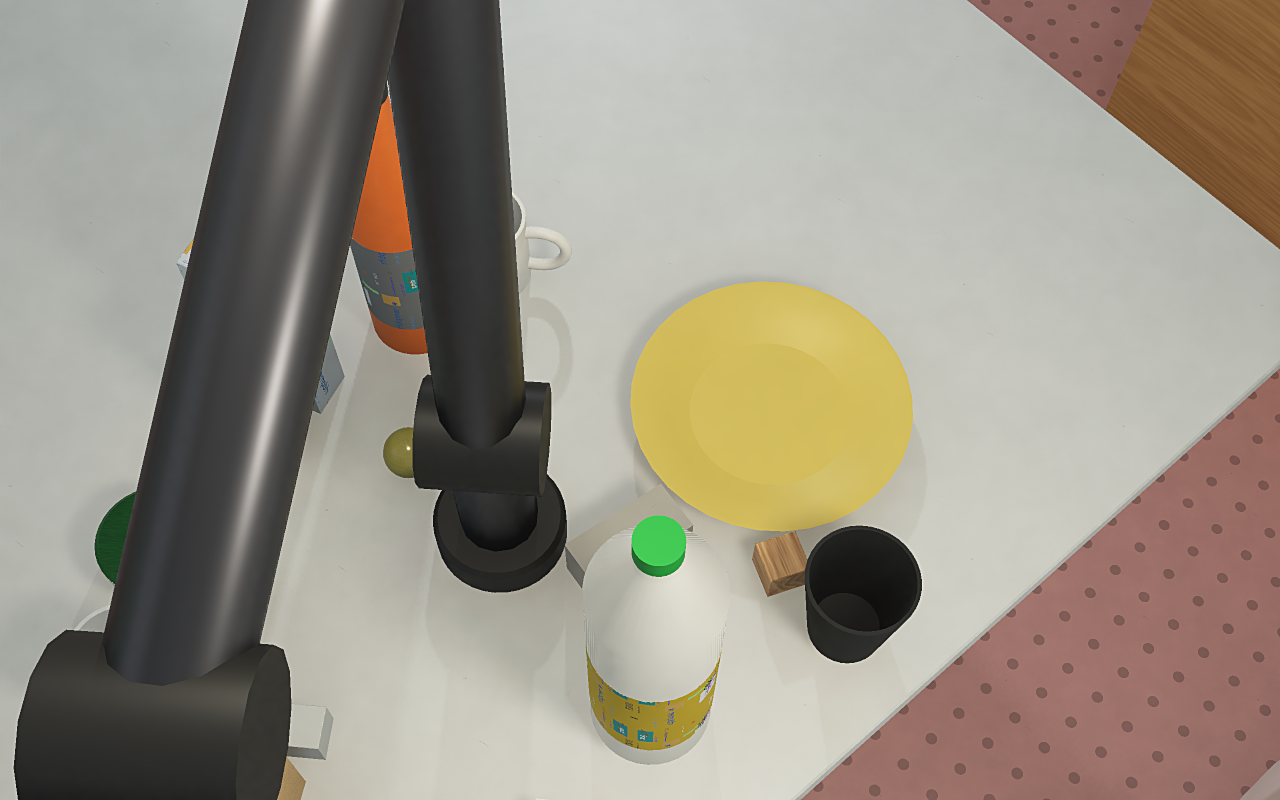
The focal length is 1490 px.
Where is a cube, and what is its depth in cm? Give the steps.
Location: (309, 731)
Opposite edges: (308, 757), (313, 706)
Size in pixels = sqrt((313 - 308)^2 + (757 - 706)^2) = 51 px
Real size: about 3.5 cm
Depth = focal length * real size / size in pixels = 1490 * 3.5 / 51 = 102.3 cm
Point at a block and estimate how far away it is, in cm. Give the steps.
Location: (780, 563)
Opposite edges: (772, 538), (789, 589)
Size in pixels = sqrt((789 - 772)^2 + (589 - 538)^2) = 54 px
Real size: about 4.0 cm
Depth = focal length * real size / size in pixels = 1490 * 4.0 / 54 = 110.4 cm
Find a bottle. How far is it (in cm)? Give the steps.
Location: (653, 638)
Opposite edges: (585, 628), (720, 651)
Size in pixels = sqrt((720 - 585)^2 + (651 - 628)^2) = 137 px
Real size: about 8.4 cm
Depth = focal length * real size / size in pixels = 1490 * 8.4 / 137 = 91.4 cm
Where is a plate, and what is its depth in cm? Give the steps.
Location: (771, 406)
Opposite edges: (631, 406), (912, 406)
Size in pixels = 912 - 631 = 281 px
Real size: about 22.3 cm
Depth = focal length * real size / size in pixels = 1490 * 22.3 / 281 = 118.2 cm
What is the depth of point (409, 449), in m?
1.14
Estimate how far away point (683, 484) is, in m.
1.15
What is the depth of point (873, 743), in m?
1.83
